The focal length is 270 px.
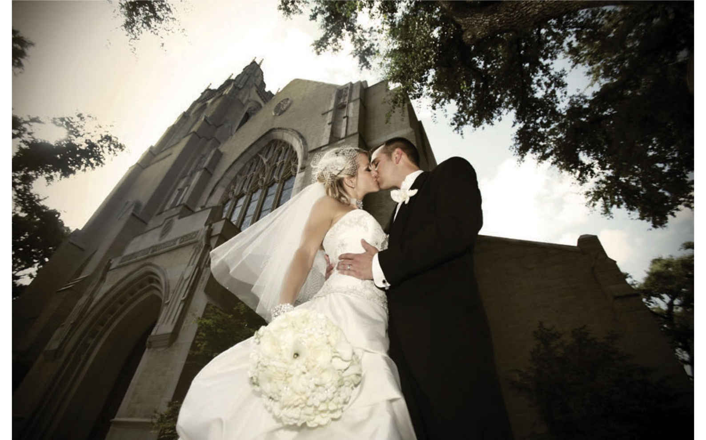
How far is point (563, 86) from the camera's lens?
7.96 meters

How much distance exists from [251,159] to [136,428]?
12.7 m

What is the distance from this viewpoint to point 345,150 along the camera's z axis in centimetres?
309

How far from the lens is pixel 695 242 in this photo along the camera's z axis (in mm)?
2523

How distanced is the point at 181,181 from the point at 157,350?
1280 centimetres

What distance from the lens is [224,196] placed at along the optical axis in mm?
14953

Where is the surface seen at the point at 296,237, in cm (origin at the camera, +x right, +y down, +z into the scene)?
(-56, 17, 271)

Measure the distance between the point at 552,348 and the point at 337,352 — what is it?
311 inches

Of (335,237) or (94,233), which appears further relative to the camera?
(94,233)

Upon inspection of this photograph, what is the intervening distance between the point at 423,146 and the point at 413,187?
35.9ft

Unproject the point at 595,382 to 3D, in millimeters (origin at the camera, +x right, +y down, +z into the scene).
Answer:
(5249, 3518, 5938)

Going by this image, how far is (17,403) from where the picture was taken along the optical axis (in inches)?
329

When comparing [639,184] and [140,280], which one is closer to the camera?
[639,184]

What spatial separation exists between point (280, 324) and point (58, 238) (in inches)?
742

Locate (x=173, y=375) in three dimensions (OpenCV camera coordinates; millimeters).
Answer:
(-4071, 3521, 6215)

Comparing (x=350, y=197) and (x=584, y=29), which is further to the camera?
(x=584, y=29)

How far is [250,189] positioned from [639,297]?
1482 centimetres

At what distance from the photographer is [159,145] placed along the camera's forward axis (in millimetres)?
21703

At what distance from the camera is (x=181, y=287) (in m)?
7.88

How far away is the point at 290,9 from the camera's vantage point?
8109mm

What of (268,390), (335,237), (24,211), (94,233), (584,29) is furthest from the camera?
(94,233)

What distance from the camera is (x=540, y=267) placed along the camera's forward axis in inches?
323

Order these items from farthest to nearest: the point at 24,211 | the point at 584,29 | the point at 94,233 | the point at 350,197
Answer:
the point at 94,233 > the point at 24,211 > the point at 584,29 > the point at 350,197
